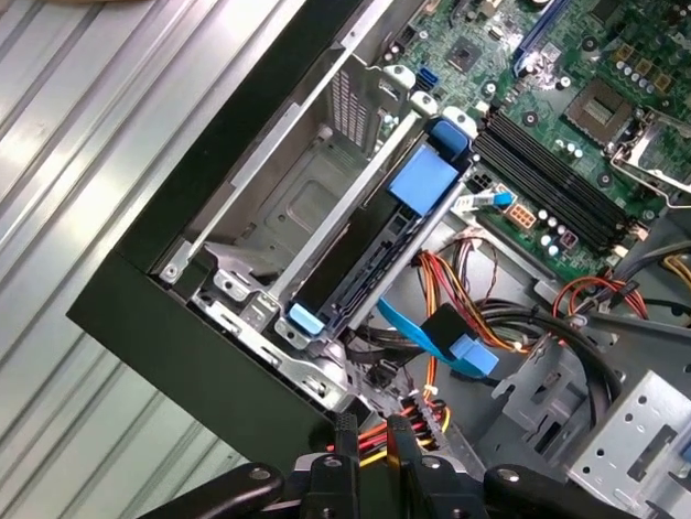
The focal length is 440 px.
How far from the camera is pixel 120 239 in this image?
18.0cm

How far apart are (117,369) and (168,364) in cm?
21.3

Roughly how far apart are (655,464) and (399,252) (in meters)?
0.15

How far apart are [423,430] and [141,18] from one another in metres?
0.38

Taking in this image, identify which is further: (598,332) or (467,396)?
(467,396)

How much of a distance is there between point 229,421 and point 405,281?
201 mm

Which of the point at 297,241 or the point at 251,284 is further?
the point at 297,241

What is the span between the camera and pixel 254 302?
0.652ft

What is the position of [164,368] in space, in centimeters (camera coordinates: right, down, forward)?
(-7.6, 4.6, 18.2)

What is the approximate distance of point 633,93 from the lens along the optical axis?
338mm

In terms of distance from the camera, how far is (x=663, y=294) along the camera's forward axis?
1.139 ft

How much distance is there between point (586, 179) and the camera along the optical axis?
13.32 inches

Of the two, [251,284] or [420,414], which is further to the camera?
[251,284]

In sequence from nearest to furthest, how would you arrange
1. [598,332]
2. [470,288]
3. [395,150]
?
1. [395,150]
2. [598,332]
3. [470,288]

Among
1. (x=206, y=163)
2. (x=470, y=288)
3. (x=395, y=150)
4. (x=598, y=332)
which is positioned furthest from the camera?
(x=470, y=288)

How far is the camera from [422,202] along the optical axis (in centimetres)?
19.7

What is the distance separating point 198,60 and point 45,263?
211mm

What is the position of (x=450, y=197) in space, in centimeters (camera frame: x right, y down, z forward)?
(5.0, -2.9, 20.8)

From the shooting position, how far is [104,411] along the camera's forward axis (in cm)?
35.5

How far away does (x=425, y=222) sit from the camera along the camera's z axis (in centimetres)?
20.8

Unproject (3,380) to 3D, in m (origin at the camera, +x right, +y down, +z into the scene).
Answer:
(-0.283, 0.101, 0.355)

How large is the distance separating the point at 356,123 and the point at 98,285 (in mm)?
185

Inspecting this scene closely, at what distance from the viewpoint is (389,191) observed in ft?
0.65
